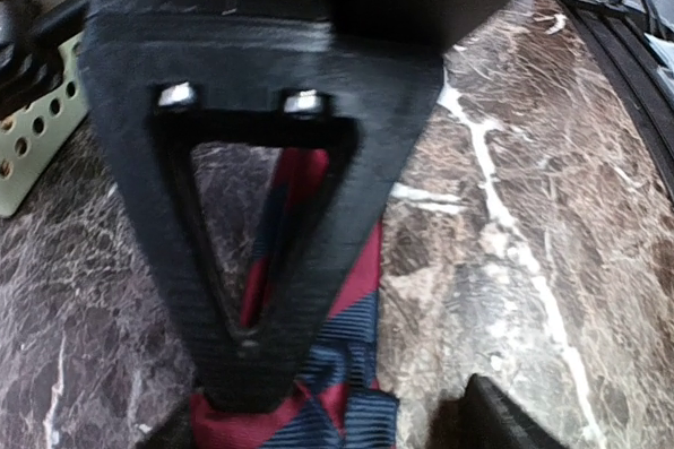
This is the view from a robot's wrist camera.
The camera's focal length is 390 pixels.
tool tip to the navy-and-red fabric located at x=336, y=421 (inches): 0.8
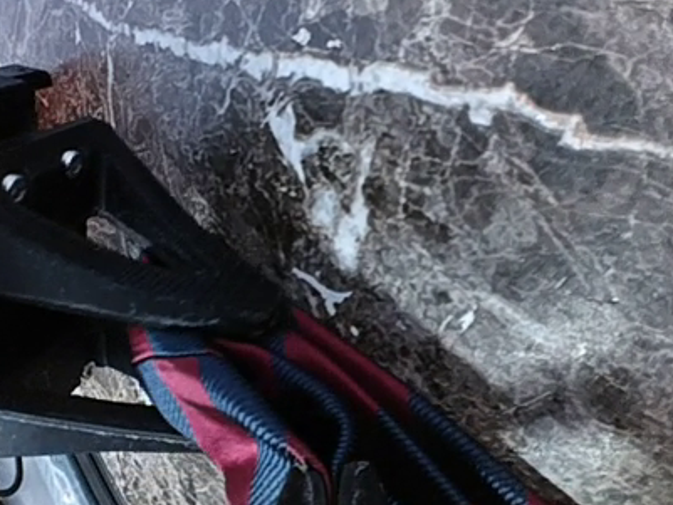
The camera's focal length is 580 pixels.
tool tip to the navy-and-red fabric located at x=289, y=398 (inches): 0.8
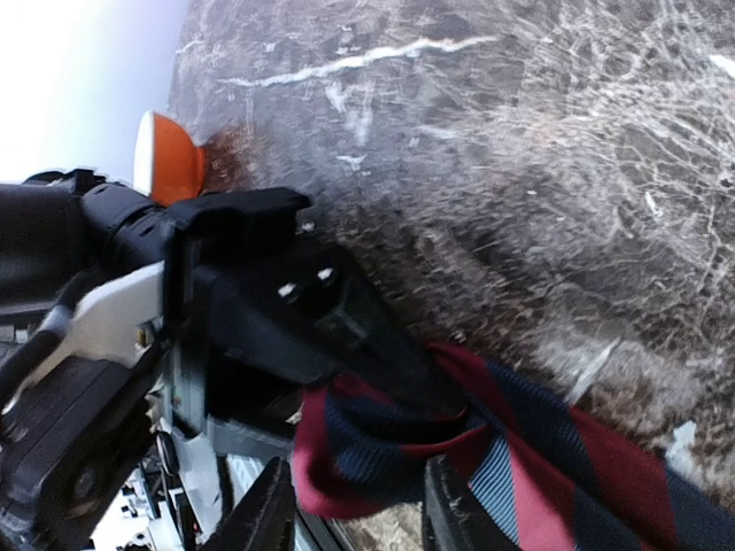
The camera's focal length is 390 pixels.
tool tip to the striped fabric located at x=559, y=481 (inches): 2.2
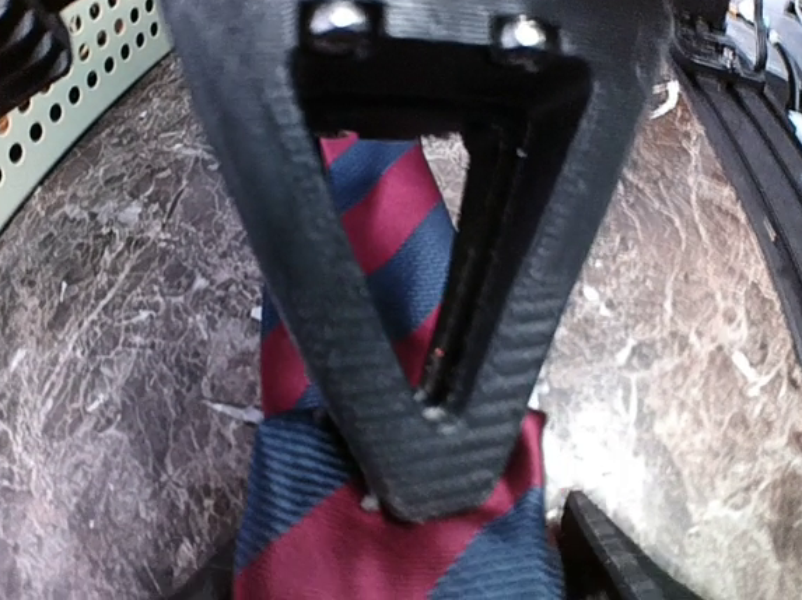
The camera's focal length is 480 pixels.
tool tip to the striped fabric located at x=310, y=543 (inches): 1.8
